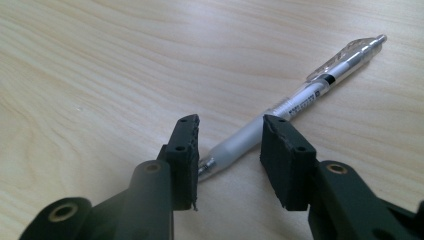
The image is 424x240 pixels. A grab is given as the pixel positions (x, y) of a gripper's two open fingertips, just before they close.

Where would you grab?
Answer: [[276, 83], [331, 115]]

